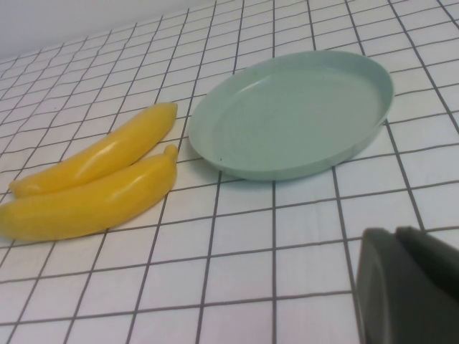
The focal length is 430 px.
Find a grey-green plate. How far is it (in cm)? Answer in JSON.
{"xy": [294, 115], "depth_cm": 40.8}
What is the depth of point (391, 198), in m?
0.307
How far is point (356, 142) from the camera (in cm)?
33.3
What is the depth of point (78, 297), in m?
0.330
